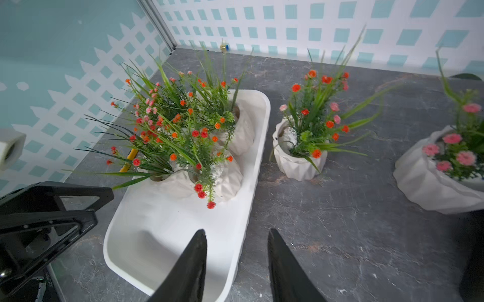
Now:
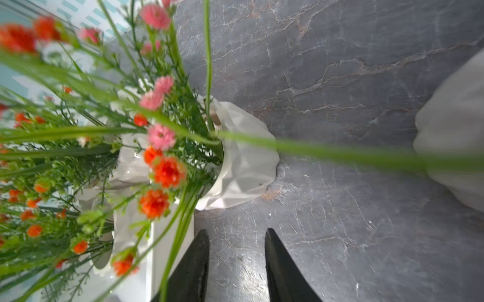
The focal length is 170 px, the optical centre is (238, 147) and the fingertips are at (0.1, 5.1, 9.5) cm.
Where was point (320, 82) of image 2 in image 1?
[354, 135]
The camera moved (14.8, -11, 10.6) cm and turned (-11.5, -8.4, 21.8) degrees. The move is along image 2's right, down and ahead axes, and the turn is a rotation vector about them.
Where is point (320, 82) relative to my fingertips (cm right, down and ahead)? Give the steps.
Match in image 1: (354, 135)
Lens distortion: small
Corrected for the turn = (354, 135) rotated by (11.5, 8.4, -21.8) degrees = (381, 40)
Parallax in x = 381 - 320 = 61 px
Pixels from centre = 381 - 238 = 143 px
Depth = (focal length * move right - pixels from centre * move ahead) / parallax = (170 * 14.8 - 143 * 10.6) / 61 = (2516 - 1515.8) / 61 = 1000.2 / 61 = 16.4 cm
Right of the camera ~ 8.0 cm
Down from the camera ~ -5.8 cm
From the fingertips = (right, down, depth) - fingertips = (8.0, -5.8, 16.4) - (0.1, 5.1, 9.5) = (7.9, -10.9, 6.9) cm
Between the fingers? no
